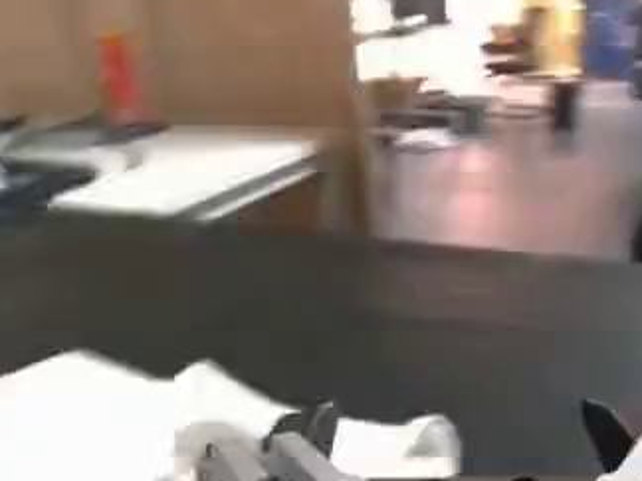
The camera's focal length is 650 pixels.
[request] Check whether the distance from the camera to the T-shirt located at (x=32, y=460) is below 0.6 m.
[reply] yes
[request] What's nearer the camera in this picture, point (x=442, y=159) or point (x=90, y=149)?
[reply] point (x=90, y=149)
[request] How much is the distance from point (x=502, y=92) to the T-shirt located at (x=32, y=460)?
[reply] 5.74 m
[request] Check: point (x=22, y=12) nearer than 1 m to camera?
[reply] no
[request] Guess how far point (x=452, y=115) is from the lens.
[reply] 5.19 m
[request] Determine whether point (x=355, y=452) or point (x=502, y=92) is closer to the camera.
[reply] point (x=355, y=452)
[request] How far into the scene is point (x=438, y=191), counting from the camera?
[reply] 3.84 m
